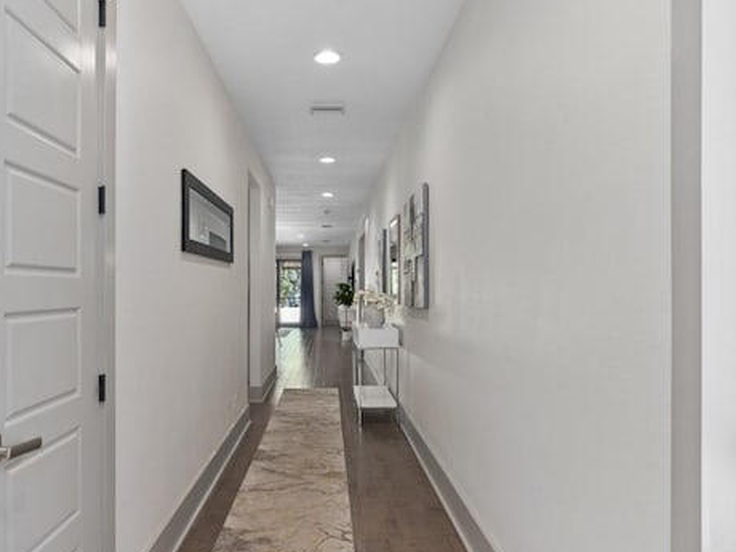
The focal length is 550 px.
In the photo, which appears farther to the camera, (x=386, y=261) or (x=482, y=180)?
(x=386, y=261)

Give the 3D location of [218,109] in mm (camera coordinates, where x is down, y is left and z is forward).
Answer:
(-1130, 1023, 3671)

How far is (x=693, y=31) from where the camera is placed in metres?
1.06

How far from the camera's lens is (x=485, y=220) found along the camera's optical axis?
97.5 inches

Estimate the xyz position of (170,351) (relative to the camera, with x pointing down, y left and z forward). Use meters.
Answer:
(0.35, 0.92, 2.48)

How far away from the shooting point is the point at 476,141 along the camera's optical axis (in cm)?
265

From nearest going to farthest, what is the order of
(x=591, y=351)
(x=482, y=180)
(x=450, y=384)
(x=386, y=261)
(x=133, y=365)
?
(x=591, y=351), (x=133, y=365), (x=482, y=180), (x=450, y=384), (x=386, y=261)

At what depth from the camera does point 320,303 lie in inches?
670

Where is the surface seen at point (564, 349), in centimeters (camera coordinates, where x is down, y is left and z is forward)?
(22, -57, 164)

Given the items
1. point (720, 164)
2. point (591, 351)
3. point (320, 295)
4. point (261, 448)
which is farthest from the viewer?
point (320, 295)

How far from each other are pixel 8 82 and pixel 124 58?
794mm

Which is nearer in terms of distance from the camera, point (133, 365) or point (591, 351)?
point (591, 351)

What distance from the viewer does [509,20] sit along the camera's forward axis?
215 centimetres

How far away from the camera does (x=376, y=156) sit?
592 cm

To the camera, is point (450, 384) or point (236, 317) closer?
point (450, 384)

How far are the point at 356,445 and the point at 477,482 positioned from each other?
6.15 ft

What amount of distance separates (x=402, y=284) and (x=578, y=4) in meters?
3.42

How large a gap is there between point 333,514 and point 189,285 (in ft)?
4.81

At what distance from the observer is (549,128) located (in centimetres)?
176

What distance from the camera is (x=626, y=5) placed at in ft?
4.29

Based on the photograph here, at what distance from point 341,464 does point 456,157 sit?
2.22 meters

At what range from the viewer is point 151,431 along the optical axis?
7.18ft

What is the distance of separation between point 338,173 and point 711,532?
609 centimetres
